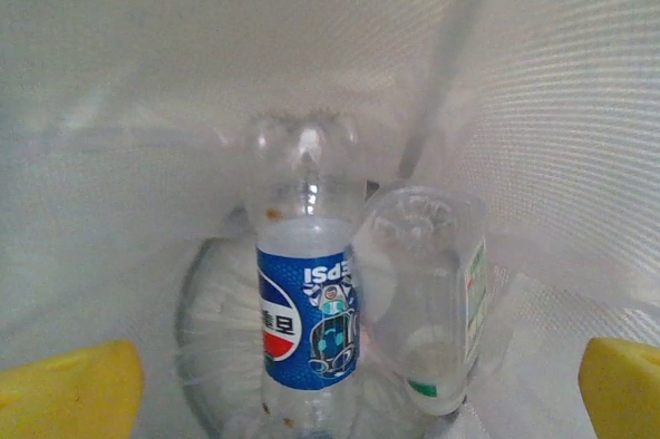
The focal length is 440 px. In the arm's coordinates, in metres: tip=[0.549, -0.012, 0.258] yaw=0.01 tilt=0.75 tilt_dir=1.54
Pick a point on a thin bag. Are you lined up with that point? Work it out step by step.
Thin bag: pixel (575, 100)
Where the gripper would land if lowered straight down: (351, 346)
Error right in the picture: about 0.074 m
Error up in the picture: about 0.078 m
Picture right, in the arm's axes = (cos(yaw), sin(yaw)) = (cos(0.01), sin(0.01)) = (1.000, 0.010)
Picture up, in the arm's axes = (-sin(yaw), cos(yaw)) = (-0.010, 1.000)
Move = error right * picture right + error up * picture up = 0.074 * (1.000, 0.010) + 0.078 * (-0.010, 1.000) = (0.073, 0.079) m
Target = tip + move = (0.549, -0.012) + (0.073, 0.079) = (0.622, 0.067) m
Distance to move = sqrt(0.073^2 + 0.079^2) = 0.108 m
Lined up (within 0.02 m)? 0.108 >= 0.02, so no
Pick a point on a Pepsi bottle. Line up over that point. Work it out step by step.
Pepsi bottle: pixel (309, 318)
Where the gripper would land if lowered straight down: (351, 346)
Error right in the picture: about -0.021 m
Error up in the picture: about 0.014 m
Picture right, in the arm's axes = (cos(yaw), sin(yaw)) = (cos(0.01), sin(0.01)) = (1.000, 0.010)
Picture up, in the arm's axes = (-sin(yaw), cos(yaw)) = (-0.010, 1.000)
Move = error right * picture right + error up * picture up = -0.021 * (1.000, 0.010) + 0.014 * (-0.010, 1.000) = (-0.021, 0.014) m
Target = tip + move = (0.549, -0.012) + (-0.021, 0.014) = (0.528, 0.002) m
Distance to move = sqrt((-0.021)^2 + 0.014^2) = 0.025 m
Lined up already (within 0.02 m)? 0.025 >= 0.02, so no
